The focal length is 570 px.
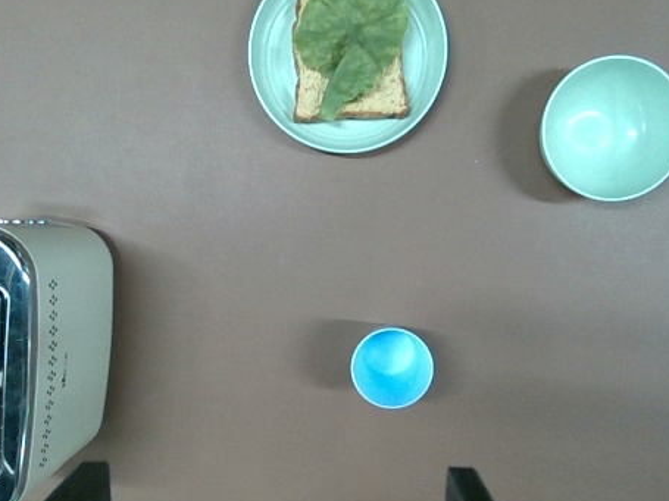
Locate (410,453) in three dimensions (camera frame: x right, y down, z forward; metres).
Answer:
(0.084, 0.224, 0.620)

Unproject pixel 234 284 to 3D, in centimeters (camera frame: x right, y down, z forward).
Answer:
(-10.9, 3.7, 61.7)

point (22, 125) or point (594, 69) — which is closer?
point (594, 69)

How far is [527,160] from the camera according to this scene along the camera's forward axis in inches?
23.85

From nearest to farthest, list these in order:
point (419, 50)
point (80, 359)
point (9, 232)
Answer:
point (9, 232) < point (80, 359) < point (419, 50)

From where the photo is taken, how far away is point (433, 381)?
616mm

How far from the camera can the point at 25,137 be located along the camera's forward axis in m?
0.617

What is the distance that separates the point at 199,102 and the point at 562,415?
20.31 inches

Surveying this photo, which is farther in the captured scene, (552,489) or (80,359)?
(552,489)

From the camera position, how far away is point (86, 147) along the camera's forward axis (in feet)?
2.020

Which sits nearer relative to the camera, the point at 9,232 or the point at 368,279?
the point at 9,232

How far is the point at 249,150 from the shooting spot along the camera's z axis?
0.612m

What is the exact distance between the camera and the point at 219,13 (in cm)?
60.7

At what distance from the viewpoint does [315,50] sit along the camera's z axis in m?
0.578

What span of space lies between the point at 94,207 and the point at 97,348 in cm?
15.6

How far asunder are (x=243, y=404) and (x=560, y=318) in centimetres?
35.7

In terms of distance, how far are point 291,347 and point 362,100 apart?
0.884ft

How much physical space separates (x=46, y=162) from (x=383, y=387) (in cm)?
43.7

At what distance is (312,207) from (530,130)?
0.240 meters

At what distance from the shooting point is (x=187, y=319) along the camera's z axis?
0.620 metres

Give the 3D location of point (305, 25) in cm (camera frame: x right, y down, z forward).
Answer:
(-3.0, -22.5, 58.2)

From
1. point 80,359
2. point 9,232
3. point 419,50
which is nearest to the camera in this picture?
point 9,232

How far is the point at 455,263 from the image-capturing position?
2.006 ft
